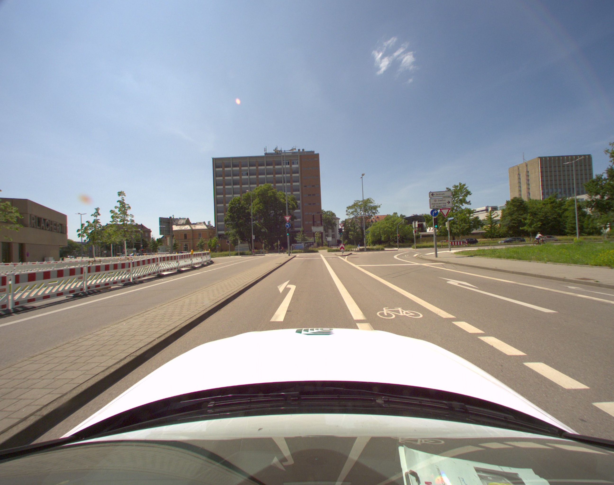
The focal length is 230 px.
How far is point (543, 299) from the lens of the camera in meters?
5.77

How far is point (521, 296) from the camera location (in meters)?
6.13

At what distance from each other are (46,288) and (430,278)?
58.4 ft

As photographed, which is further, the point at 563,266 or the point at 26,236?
the point at 26,236

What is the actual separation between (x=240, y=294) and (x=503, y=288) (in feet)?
26.2

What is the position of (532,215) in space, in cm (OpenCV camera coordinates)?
(5475, -624, 5677)

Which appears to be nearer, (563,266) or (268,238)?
(563,266)

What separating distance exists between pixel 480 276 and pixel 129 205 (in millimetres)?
22221

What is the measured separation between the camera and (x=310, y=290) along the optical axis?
24.8 ft

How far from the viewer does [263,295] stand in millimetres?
6855

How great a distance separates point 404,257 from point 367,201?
57.8 meters

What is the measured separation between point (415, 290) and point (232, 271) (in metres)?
10.2

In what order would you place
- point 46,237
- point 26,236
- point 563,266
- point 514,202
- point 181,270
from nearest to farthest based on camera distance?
point 563,266 < point 181,270 < point 26,236 < point 46,237 < point 514,202

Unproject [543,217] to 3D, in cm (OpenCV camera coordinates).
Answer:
(6196, -635, 6128)

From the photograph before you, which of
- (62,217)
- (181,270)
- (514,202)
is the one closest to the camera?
(181,270)

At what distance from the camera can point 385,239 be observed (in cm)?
5443

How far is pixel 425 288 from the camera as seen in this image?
745 centimetres

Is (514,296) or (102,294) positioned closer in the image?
(514,296)

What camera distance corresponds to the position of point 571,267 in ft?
32.4

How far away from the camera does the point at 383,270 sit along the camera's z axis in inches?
486

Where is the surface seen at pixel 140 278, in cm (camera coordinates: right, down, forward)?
(-852, 184, 1146)

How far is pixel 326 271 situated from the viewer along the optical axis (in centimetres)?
1251

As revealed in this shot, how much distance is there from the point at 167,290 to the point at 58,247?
1488 inches
